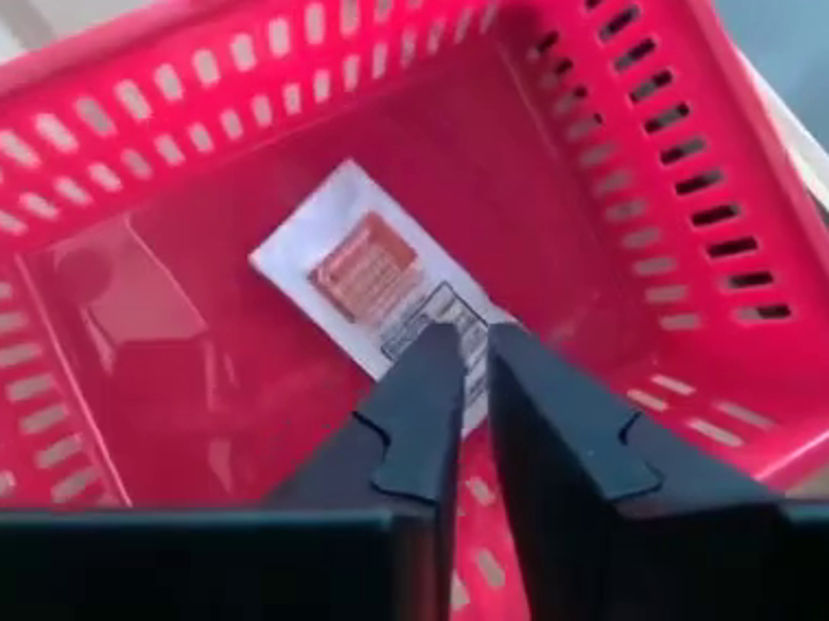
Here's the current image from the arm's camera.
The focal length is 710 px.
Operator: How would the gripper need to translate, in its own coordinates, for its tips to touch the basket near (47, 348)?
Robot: left by 9 cm, then down by 2 cm, then forward by 3 cm
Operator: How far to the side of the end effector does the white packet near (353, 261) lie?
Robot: left by 2 cm
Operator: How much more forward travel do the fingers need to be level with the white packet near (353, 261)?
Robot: approx. 5 cm
